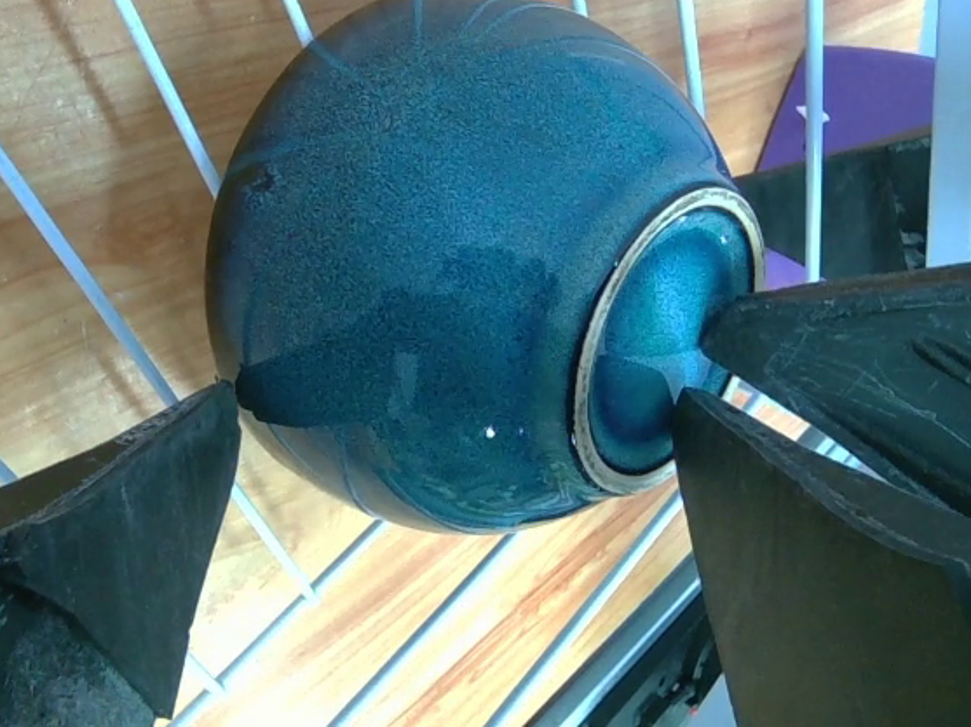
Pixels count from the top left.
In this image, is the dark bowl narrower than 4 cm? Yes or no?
no
